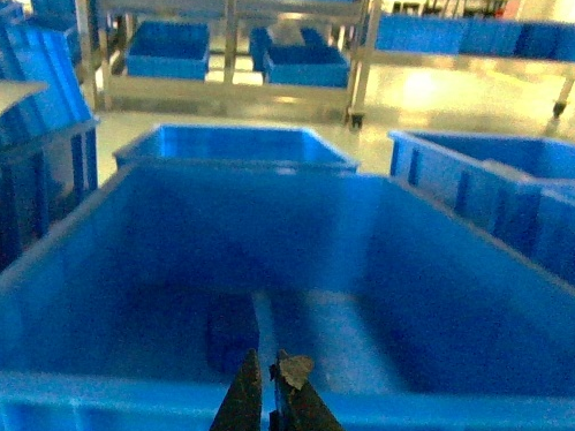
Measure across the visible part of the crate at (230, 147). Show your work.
True size ≈ 31.9 cm
Edges: (126, 145), (337, 150)
Size in pixels = √((337 − 126)² + (150 − 145)²) = 211 px
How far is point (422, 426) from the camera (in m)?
0.167
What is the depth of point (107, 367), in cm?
43.0
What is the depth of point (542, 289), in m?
0.282
